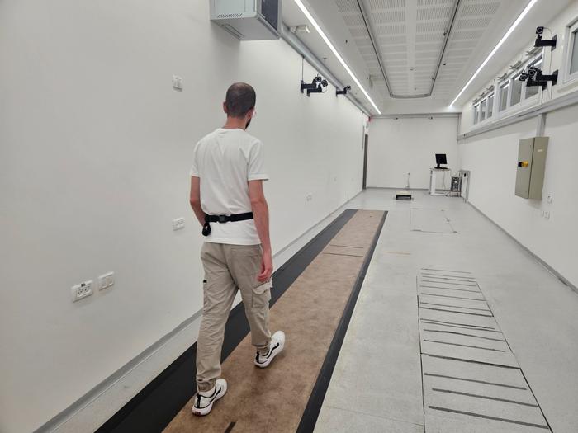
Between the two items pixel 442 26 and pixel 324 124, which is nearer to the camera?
pixel 442 26

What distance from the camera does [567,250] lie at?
147 inches

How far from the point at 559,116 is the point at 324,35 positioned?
3.01m

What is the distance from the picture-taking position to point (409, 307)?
316cm

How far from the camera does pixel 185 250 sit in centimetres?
273

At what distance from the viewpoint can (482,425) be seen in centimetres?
178

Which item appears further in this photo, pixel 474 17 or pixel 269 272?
pixel 474 17

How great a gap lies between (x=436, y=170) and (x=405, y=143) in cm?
181

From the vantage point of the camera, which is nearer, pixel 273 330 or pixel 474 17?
pixel 273 330

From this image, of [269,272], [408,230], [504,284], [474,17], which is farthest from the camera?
[408,230]

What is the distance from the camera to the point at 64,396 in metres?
1.80

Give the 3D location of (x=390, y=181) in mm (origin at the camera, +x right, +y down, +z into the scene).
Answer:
(4064, -1382, 14141)

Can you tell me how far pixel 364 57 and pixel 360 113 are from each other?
4658 millimetres

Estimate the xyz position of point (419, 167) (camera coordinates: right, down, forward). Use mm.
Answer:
(5026, -1883, 13711)

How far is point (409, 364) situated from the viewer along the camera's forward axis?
7.51 feet

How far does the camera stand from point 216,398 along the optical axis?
193cm

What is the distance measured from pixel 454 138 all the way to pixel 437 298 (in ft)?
37.5

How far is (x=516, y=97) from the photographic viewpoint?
602 cm

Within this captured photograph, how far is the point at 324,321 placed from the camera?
9.41 ft

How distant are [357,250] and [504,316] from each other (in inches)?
87.9

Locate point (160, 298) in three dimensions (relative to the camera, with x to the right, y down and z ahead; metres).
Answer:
(-0.90, 0.58, 2.49)

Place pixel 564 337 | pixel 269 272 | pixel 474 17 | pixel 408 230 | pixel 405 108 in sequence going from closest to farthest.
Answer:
1. pixel 269 272
2. pixel 564 337
3. pixel 474 17
4. pixel 408 230
5. pixel 405 108

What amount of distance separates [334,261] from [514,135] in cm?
400
